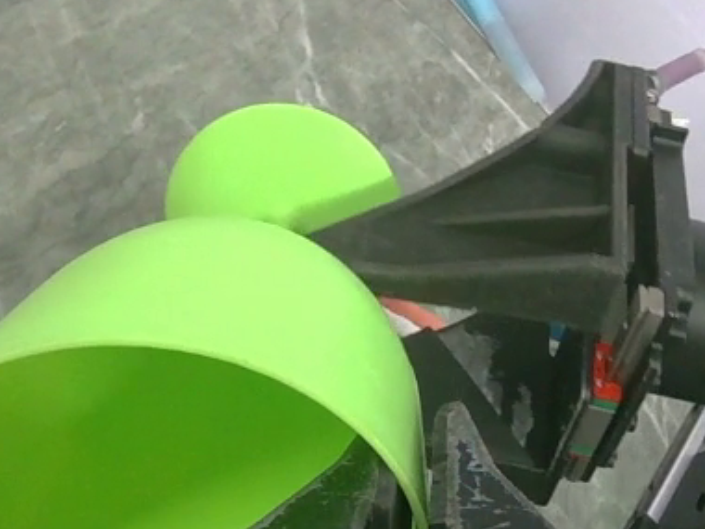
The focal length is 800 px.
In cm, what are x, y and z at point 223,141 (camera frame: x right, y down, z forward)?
(-3.7, -3.6, 25.0)

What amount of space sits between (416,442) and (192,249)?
1.84 inches

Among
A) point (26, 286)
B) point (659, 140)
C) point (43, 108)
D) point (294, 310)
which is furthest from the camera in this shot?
point (43, 108)

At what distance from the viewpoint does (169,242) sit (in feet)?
0.44

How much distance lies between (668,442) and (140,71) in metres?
0.40

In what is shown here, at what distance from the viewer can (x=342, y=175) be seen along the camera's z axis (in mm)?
250

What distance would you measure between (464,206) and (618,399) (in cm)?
6.6

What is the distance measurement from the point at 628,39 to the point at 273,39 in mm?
278

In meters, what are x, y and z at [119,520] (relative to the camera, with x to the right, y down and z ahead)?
(-0.044, 0.050, 0.158)

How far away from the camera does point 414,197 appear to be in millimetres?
214

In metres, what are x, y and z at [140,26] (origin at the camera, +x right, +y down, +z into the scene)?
(-0.116, -0.131, 0.477)

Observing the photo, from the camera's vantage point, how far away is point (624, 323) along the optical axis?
0.20 meters

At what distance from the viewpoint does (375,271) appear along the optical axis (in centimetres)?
19.6

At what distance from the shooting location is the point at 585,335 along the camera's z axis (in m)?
0.22

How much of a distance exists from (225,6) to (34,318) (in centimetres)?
43.6

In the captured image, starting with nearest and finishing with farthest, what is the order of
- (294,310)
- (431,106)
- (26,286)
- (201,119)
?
(294,310), (26,286), (201,119), (431,106)

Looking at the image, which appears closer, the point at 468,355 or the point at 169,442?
the point at 169,442

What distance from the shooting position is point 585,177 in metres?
0.22

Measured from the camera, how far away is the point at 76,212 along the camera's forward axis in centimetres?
40.3

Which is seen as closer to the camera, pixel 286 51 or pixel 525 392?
pixel 525 392

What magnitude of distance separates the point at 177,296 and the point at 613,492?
1.376 feet

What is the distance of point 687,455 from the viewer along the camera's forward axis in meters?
0.51
